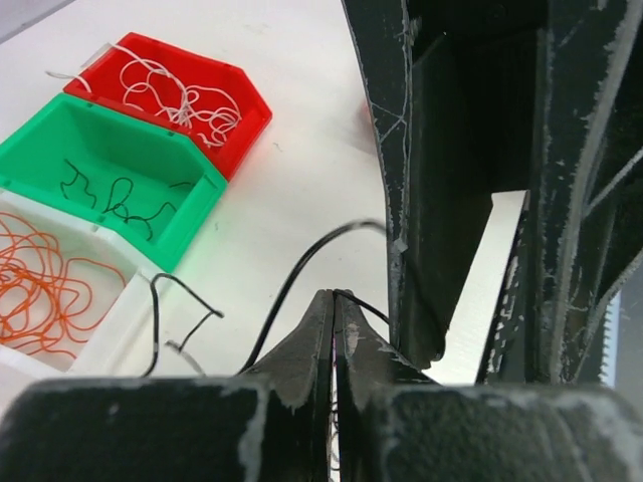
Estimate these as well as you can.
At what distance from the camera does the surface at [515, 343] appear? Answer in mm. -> I'd estimate 438 mm.
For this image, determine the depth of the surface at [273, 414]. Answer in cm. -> Roughly 3.7 cm.
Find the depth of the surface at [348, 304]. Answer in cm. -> It's about 12.3 cm away.
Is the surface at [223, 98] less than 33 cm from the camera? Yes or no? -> no
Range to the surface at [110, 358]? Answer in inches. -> That's 14.3 in.
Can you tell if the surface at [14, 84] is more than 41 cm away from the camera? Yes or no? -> yes
